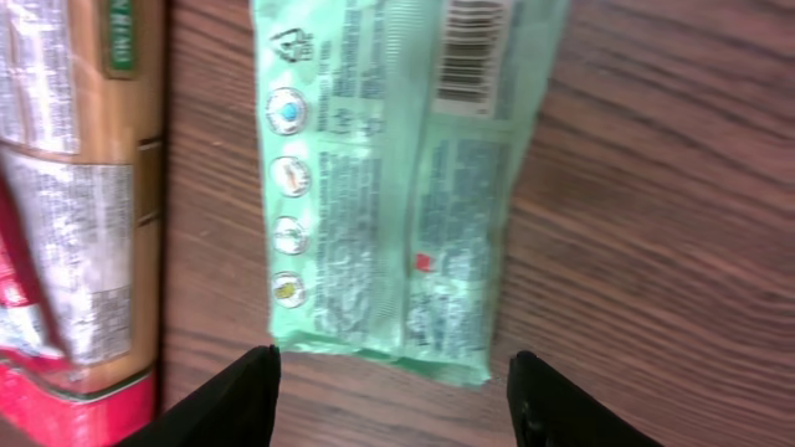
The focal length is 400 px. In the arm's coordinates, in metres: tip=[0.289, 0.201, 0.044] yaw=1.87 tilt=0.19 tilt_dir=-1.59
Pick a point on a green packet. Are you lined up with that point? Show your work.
Green packet: at (386, 200)
Spot straight below the gripper: (418, 276)
Error right in the image ~ -0.011 m
Error up in the image ~ 0.026 m
Image right, in the arm's axes = (cos(yaw), sin(yaw)) = (cos(1.87), sin(1.87)) = (-0.295, 0.956)
Image up, in the arm's axes = (-sin(yaw), cos(yaw)) = (-0.956, -0.295)
Move = error right * image right + error up * image up = -0.011 * (-0.295, 0.956) + 0.026 * (-0.956, -0.295) = (-0.022, -0.018) m
Goal = tip + move = (0.289, 0.201) + (-0.022, -0.018) = (0.267, 0.183) m
Distance to move = sqrt((-0.022)**2 + (-0.018)**2) = 0.028 m
Lined up (within 0.02 m)? 0.028 >= 0.02, so no
